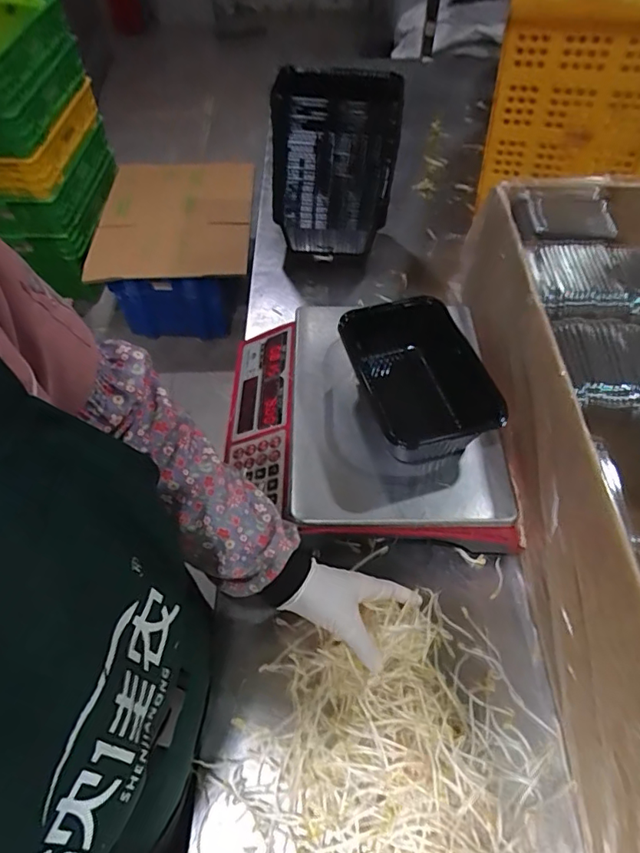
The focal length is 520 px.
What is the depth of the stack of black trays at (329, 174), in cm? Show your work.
Endpoints: (332, 68), (333, 258)
True size: about 29.5 cm
Apparent size = sqrt((333 - 332)^2 + (258 - 68)^2) = 190 px
Distance = focal length * true size / apparent size = 520 * 29.5 / 190 = 80.7 cm
